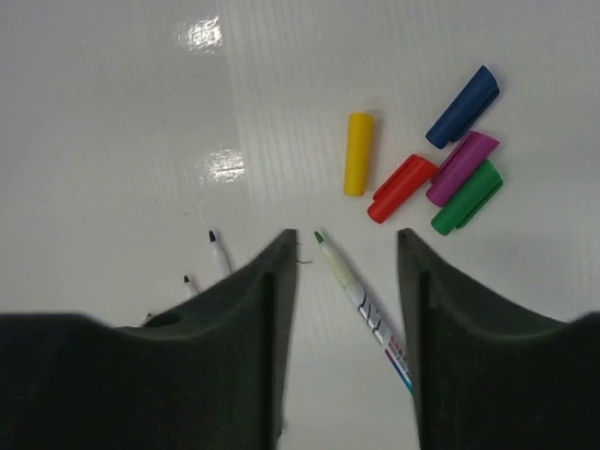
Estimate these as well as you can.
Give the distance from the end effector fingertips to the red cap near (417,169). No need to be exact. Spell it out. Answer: eight centimetres
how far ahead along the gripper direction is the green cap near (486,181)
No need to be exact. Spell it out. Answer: five centimetres
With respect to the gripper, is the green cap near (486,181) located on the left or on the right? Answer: right
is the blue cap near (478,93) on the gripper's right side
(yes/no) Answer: yes
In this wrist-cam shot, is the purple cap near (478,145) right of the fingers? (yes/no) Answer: yes
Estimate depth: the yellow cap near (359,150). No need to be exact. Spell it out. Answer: twenty-two centimetres
